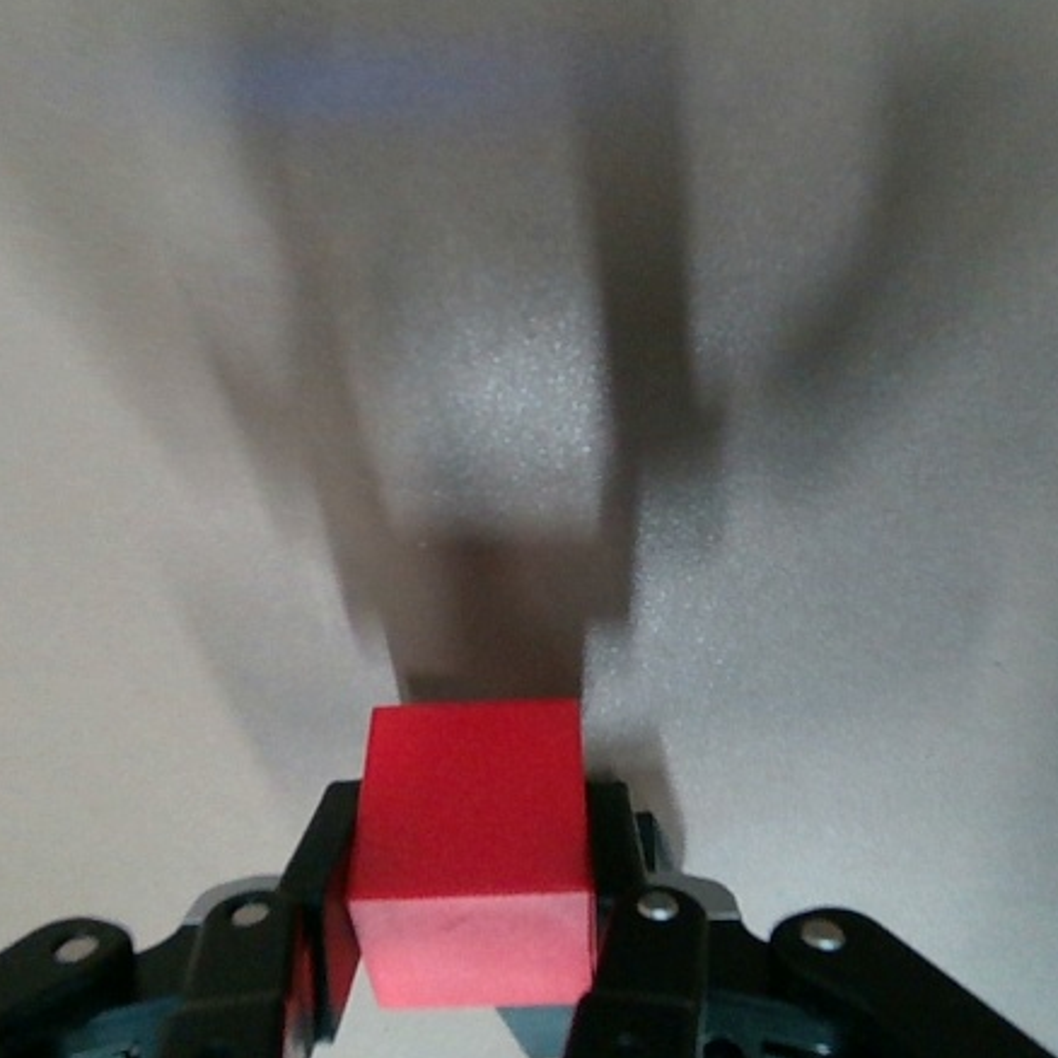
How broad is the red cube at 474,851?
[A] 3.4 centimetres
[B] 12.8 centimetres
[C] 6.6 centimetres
[A]
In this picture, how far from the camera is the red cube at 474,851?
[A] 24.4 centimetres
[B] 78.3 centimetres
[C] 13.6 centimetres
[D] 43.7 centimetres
[C]
